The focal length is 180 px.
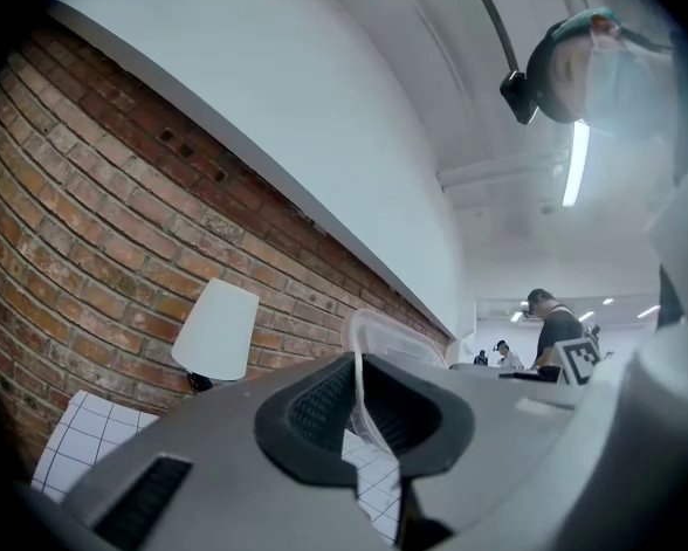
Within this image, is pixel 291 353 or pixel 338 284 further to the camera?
pixel 338 284

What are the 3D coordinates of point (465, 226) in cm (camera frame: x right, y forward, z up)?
(199.3, 248.9, 80.0)

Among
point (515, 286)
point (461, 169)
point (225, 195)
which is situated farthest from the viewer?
point (515, 286)

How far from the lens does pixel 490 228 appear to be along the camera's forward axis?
2.301m

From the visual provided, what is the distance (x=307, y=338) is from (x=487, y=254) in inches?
130.81

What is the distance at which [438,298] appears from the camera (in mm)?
1358

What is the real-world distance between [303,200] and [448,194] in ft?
7.606

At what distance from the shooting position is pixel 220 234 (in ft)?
1.338

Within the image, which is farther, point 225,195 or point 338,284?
point 338,284

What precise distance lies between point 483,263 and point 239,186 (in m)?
3.423

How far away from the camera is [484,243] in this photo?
8.678 feet

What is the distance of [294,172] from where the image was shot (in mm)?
409

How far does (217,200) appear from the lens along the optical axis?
0.394 meters

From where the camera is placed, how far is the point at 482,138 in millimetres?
1239

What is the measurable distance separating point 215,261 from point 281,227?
222 millimetres

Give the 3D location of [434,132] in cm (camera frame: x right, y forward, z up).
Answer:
(95.5, 141.7, 151.7)

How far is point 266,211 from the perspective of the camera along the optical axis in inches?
19.62

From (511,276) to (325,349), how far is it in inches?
120.88

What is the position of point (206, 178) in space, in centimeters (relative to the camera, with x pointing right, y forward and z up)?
(-36.8, 36.5, 25.3)

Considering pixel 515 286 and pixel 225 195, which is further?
pixel 515 286

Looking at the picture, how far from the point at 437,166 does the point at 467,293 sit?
6.679 feet

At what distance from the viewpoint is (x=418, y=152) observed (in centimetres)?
117.2

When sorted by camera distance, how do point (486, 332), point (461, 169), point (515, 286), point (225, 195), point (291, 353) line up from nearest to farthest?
1. point (225, 195)
2. point (291, 353)
3. point (461, 169)
4. point (515, 286)
5. point (486, 332)
